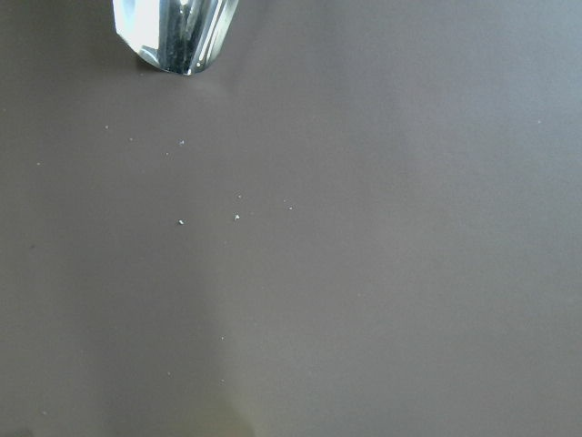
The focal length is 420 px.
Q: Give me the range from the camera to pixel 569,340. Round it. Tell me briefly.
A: Roughly 31 centimetres from the viewpoint.
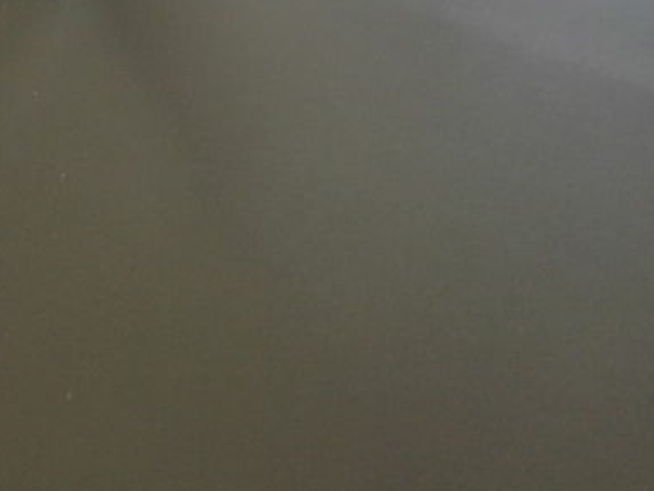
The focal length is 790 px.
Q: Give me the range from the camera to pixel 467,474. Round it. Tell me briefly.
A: Roughly 30 centimetres from the viewpoint.
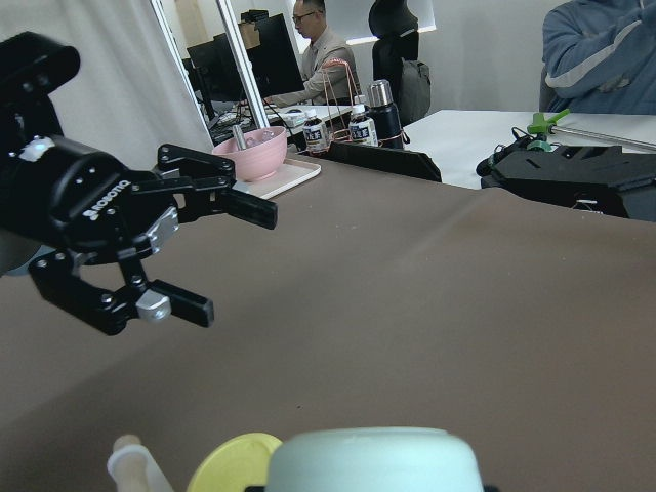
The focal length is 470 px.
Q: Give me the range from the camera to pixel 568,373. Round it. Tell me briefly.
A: Roughly 43 centimetres from the viewpoint.
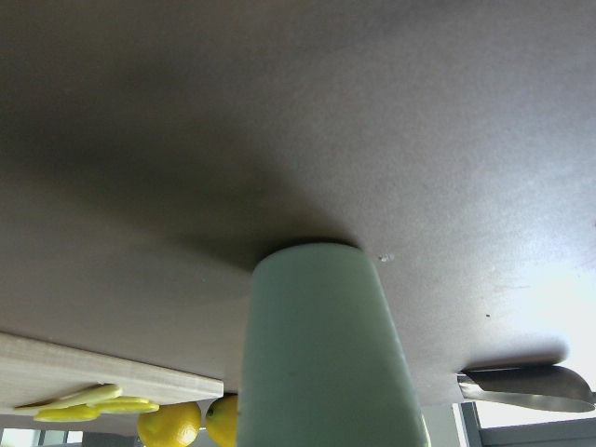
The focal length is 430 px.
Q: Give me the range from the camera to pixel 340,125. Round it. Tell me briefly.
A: Roughly 12 centimetres from the viewpoint.
